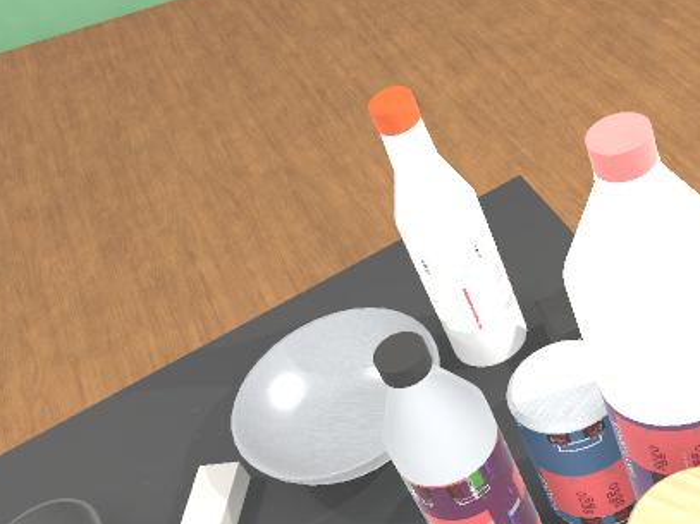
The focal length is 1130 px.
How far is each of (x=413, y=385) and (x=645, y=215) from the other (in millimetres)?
171

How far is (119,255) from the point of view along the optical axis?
2.340 meters

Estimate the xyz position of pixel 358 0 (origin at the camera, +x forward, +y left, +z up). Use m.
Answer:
(2.769, -0.024, 0.624)

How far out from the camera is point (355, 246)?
6.823 ft

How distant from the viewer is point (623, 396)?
22.21 inches

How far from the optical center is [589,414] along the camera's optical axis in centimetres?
64.6

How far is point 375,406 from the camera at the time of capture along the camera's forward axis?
34.09 inches

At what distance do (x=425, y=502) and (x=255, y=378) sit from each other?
25.9 centimetres

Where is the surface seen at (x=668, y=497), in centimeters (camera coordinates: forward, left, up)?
(54.8, -15.9, -11.8)

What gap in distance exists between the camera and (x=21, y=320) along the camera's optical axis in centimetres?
229.7

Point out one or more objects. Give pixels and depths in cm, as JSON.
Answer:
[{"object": "bowl", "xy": [320, 399], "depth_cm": 89.2}, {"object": "block", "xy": [210, 517], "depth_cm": 82.5}, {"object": "can", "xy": [570, 435], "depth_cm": 64.9}]

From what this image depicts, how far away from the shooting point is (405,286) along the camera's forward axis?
3.162 ft

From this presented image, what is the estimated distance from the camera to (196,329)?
2074mm
